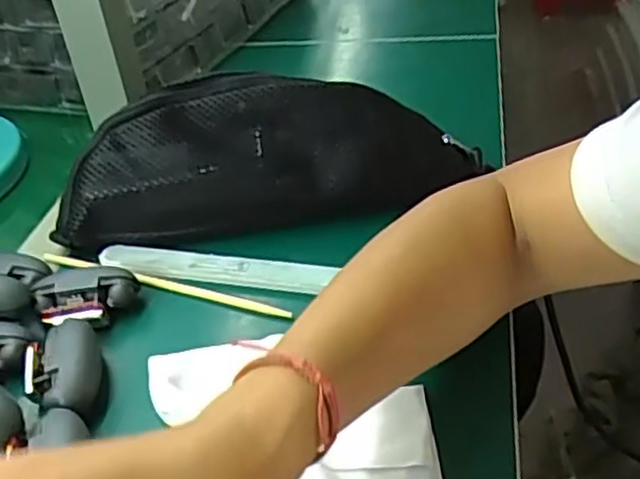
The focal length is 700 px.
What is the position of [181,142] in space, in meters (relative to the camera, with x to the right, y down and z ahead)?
(-0.094, -0.066, 0.474)

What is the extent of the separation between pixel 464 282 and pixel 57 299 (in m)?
0.247

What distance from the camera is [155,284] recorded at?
45.2cm

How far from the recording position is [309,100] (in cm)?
47.4

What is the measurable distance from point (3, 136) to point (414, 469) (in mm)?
473

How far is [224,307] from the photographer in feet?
1.417

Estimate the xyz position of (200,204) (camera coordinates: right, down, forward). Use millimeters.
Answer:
(-80, -23, 469)

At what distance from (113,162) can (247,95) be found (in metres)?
0.100

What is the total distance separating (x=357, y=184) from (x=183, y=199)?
11.8 centimetres

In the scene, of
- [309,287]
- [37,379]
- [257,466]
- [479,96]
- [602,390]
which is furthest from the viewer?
[602,390]

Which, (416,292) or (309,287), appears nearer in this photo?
(416,292)

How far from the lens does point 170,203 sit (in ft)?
1.531

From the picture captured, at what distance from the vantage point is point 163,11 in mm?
652

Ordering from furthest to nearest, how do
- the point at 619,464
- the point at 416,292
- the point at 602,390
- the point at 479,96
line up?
the point at 602,390 > the point at 619,464 > the point at 479,96 > the point at 416,292

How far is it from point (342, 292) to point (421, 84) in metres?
0.494

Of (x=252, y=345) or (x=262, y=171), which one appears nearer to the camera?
(x=252, y=345)

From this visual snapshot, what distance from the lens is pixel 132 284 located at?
433mm

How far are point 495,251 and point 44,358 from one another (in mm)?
247

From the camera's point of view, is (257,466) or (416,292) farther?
(416,292)

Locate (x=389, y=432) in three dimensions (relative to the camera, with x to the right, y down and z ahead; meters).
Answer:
(0.034, 0.094, 0.344)

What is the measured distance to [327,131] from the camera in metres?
0.473

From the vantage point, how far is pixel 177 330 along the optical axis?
419 mm

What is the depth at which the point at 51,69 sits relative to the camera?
65.9cm
